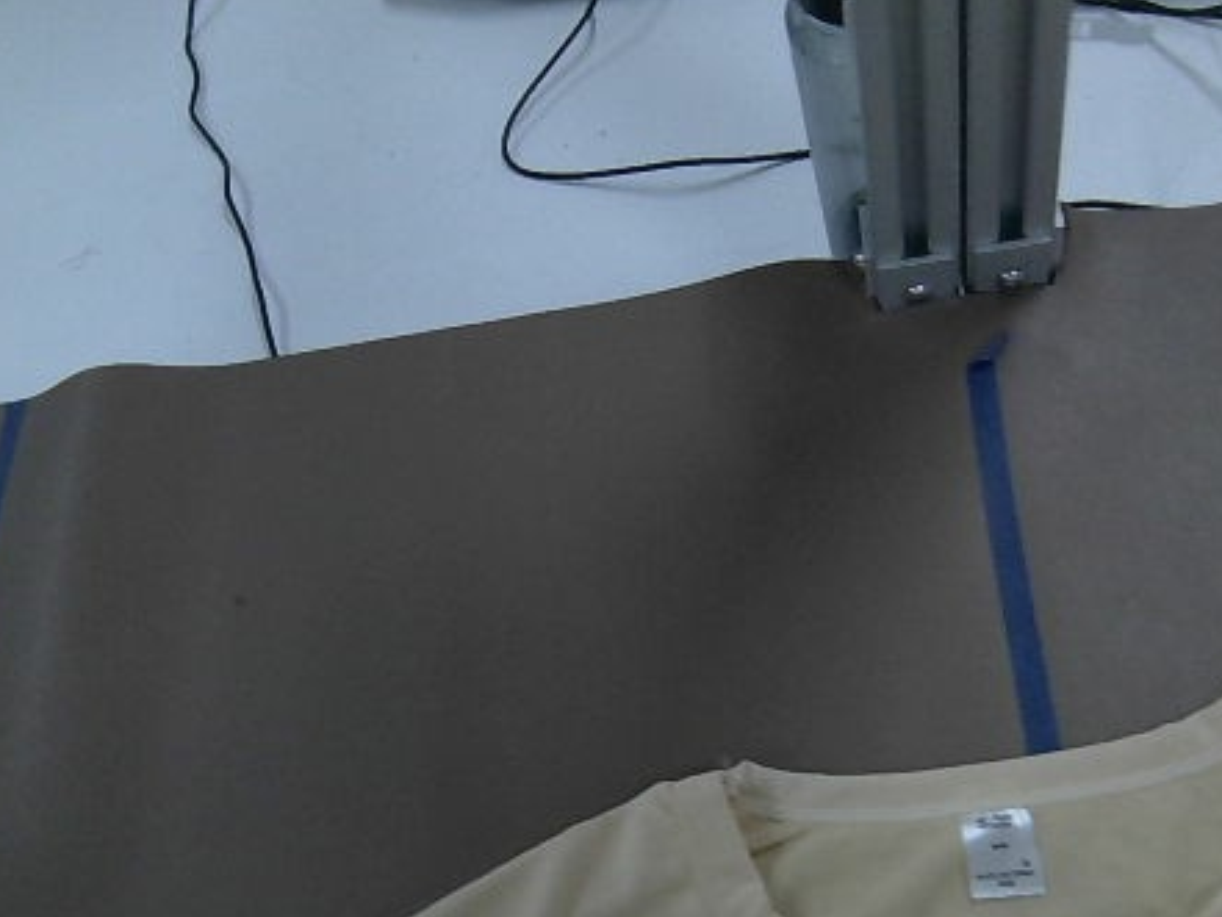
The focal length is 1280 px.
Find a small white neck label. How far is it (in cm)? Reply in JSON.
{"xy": [996, 835], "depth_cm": 37.7}
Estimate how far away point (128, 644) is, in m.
0.484
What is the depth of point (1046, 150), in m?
0.409
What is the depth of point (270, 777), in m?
0.444
